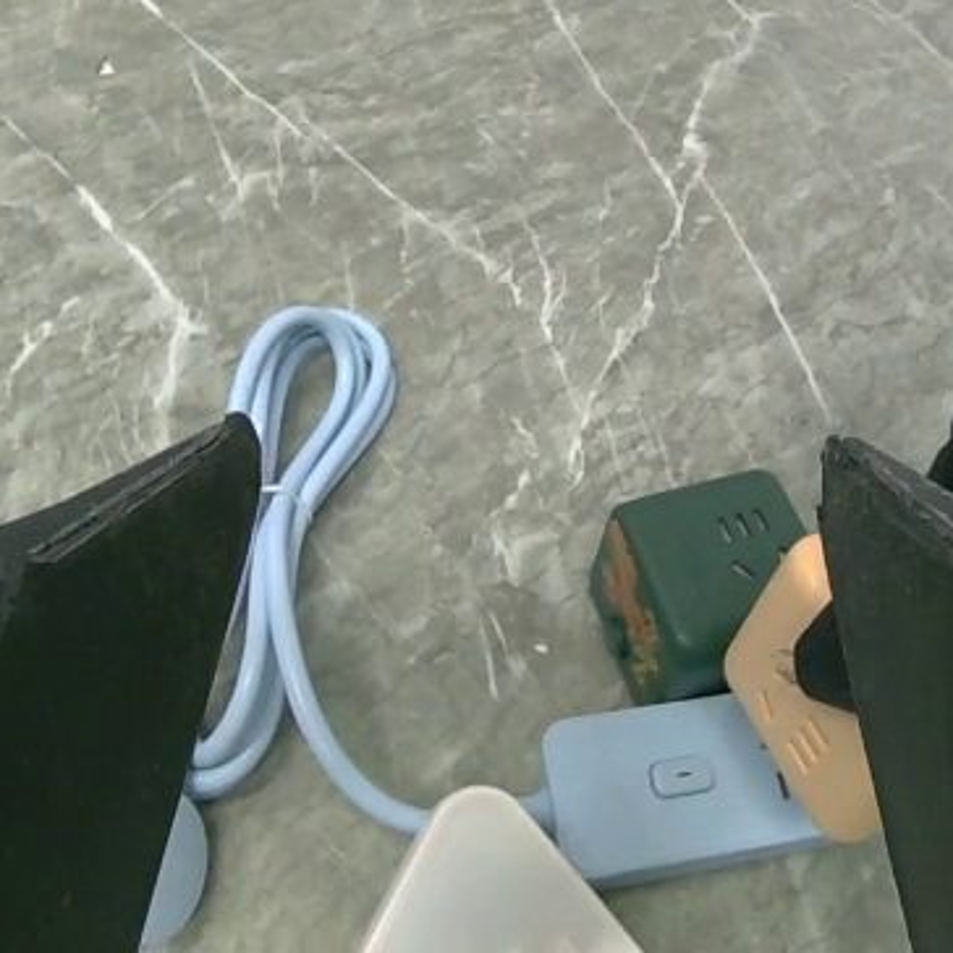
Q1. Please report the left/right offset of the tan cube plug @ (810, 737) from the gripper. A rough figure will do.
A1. Right: 63 millimeters.

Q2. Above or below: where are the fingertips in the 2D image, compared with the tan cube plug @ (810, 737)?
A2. Above.

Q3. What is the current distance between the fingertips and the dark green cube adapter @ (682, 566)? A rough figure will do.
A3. About 168 millimeters.

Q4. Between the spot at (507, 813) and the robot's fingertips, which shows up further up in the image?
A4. The robot's fingertips.

